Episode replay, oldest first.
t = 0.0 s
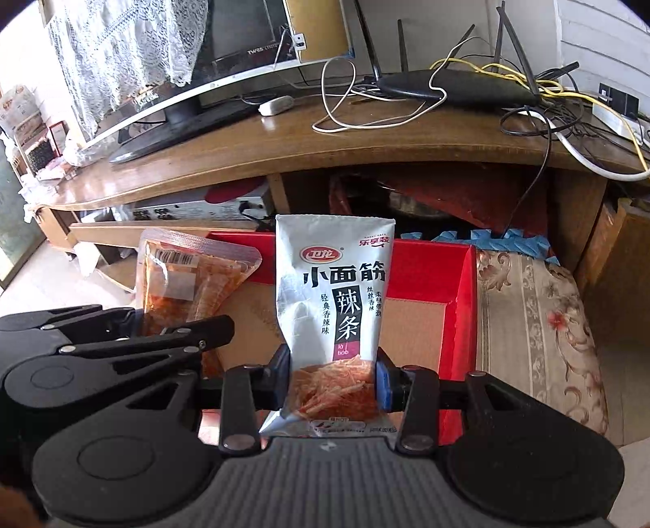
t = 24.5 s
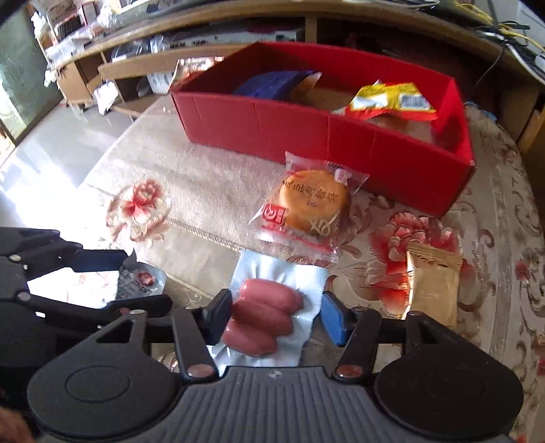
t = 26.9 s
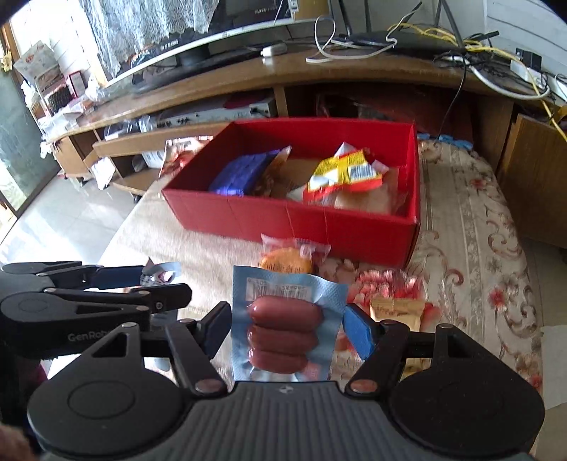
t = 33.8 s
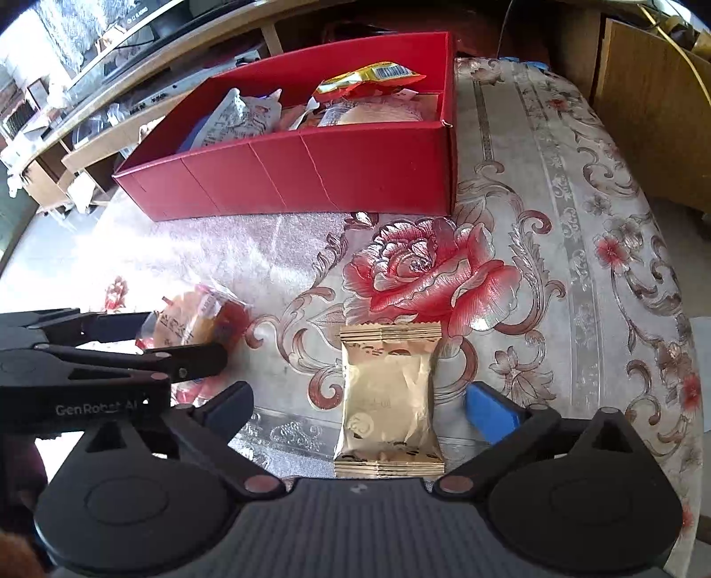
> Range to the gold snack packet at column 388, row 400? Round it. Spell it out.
fifteen centimetres
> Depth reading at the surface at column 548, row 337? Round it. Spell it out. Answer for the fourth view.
fifteen centimetres
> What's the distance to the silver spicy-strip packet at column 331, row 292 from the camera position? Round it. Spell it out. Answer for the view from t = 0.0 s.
fourteen centimetres
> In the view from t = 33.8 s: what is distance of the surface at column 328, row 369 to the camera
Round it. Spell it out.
seventeen centimetres
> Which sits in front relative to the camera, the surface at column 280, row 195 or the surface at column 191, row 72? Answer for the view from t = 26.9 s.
the surface at column 280, row 195
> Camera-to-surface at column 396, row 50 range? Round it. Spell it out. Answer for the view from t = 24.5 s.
thirty-one centimetres
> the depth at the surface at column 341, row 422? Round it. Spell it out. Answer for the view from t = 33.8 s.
sixteen centimetres
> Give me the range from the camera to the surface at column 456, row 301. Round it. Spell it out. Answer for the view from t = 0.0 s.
twenty-seven centimetres
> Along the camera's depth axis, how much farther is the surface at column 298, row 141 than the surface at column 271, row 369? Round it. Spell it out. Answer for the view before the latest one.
twenty-four centimetres
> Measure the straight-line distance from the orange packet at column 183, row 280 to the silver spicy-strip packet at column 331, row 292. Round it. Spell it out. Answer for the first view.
ten centimetres
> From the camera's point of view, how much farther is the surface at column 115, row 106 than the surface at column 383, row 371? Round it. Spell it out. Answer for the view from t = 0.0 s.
forty-one centimetres
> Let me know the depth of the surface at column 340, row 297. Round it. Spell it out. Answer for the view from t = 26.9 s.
fourteen centimetres
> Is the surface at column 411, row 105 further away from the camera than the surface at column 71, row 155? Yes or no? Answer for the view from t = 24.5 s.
no
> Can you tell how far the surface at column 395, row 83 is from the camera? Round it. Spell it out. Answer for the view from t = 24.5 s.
twenty-five centimetres
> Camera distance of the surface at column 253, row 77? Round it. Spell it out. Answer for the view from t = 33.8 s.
twenty-nine centimetres
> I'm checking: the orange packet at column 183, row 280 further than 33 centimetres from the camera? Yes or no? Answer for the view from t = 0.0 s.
no
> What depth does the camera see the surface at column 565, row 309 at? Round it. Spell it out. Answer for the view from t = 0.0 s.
twenty-three centimetres
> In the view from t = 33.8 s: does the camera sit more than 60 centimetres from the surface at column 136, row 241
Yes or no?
no
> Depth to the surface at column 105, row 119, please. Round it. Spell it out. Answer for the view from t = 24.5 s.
one hundred centimetres
